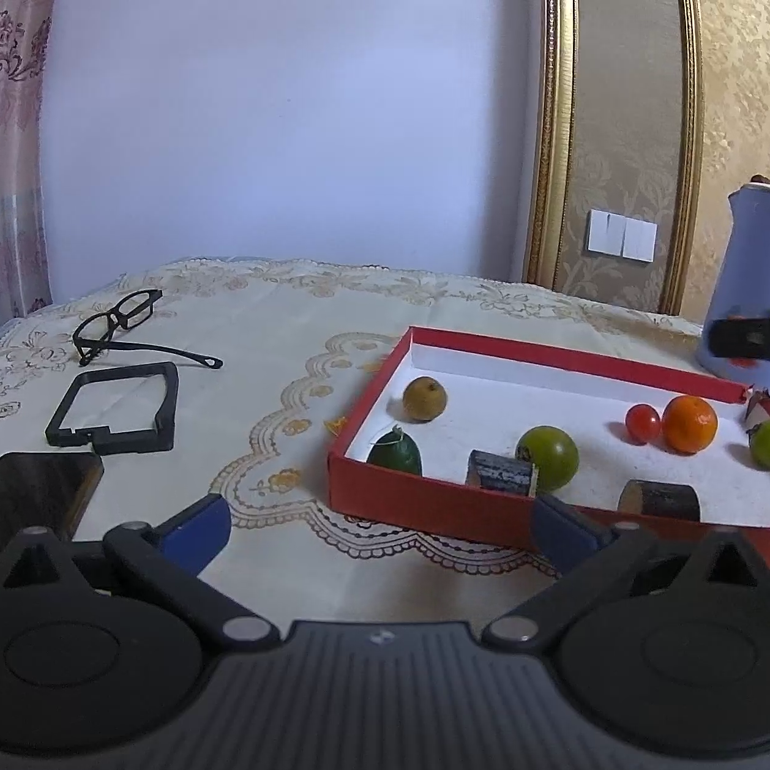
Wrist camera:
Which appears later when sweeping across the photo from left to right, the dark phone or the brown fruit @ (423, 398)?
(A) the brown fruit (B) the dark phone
A
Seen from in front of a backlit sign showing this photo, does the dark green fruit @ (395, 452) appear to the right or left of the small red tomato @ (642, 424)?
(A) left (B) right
A
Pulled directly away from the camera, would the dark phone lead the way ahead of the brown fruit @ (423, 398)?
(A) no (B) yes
A
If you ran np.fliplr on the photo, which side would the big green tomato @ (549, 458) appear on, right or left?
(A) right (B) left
B
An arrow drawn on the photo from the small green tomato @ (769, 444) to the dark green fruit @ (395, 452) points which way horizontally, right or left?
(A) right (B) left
B
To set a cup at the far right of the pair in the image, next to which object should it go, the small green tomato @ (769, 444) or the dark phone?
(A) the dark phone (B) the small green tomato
B
